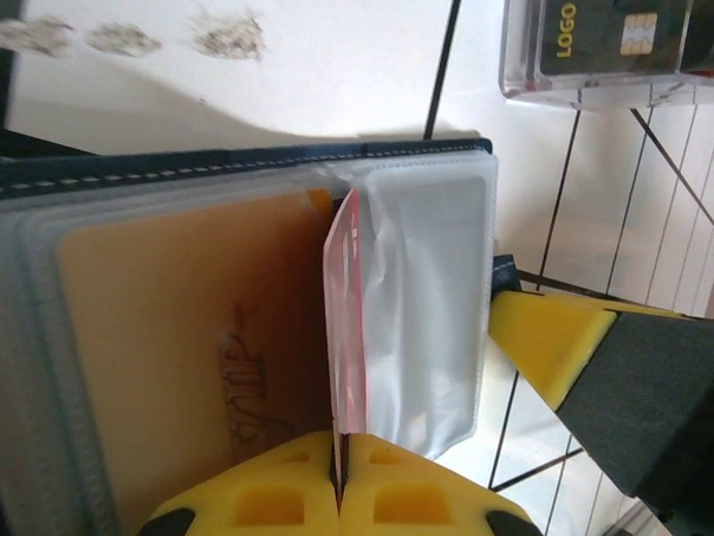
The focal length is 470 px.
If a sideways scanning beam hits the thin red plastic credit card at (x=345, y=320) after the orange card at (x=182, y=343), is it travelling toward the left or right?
right
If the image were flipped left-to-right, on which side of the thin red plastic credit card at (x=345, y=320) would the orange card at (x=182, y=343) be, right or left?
right
